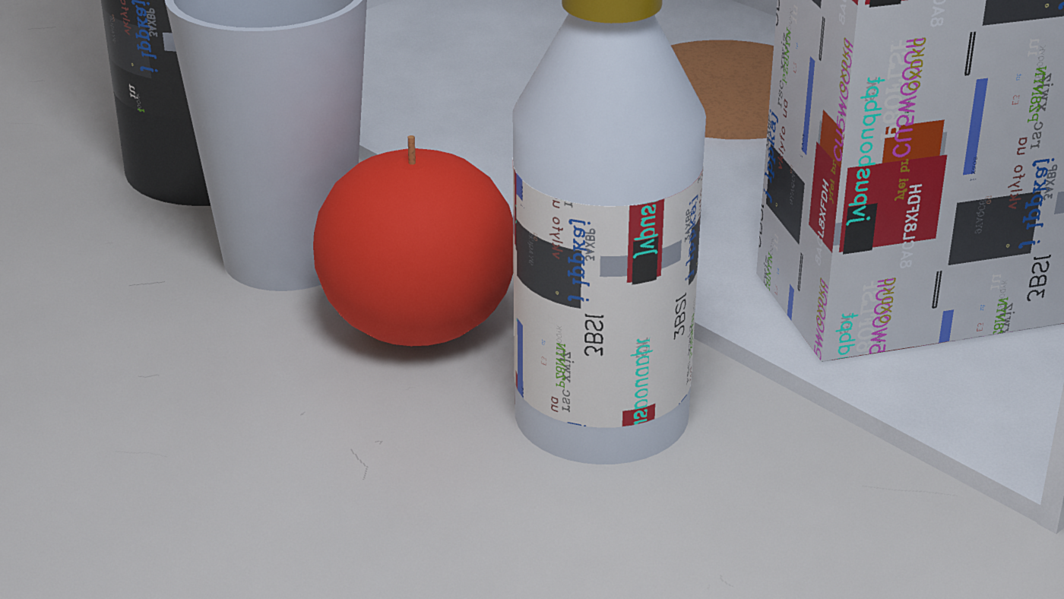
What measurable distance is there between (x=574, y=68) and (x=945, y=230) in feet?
0.52

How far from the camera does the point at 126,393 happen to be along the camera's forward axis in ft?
2.03

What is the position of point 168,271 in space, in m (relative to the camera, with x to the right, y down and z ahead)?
(-0.141, -0.011, 0.689)

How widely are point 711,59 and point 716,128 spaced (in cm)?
7.2

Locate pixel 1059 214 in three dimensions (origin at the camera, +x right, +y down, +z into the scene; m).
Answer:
(0.183, -0.029, 0.616)

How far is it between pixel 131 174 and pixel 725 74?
271 millimetres

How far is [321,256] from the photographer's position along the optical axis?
62.0cm

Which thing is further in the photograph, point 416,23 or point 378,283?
point 416,23

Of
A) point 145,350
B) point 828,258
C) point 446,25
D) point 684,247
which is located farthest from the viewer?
point 446,25

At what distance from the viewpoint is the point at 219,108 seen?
0.63 m

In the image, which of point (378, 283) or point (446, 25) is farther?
point (446, 25)

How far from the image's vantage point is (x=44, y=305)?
0.67 meters

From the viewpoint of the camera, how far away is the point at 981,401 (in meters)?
0.60

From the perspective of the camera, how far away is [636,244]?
1.775ft

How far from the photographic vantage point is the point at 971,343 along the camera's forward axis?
0.63 meters

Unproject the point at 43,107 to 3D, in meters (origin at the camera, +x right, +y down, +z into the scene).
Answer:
(-0.223, -0.088, 0.812)

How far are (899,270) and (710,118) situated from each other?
0.614 ft

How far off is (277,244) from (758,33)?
30.8cm

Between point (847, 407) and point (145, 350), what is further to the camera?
point (145, 350)

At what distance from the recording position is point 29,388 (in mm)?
622

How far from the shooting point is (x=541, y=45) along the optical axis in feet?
2.80

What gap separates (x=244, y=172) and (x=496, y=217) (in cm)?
9.7

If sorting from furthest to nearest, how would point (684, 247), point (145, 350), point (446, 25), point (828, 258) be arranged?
point (446, 25) > point (145, 350) > point (828, 258) > point (684, 247)
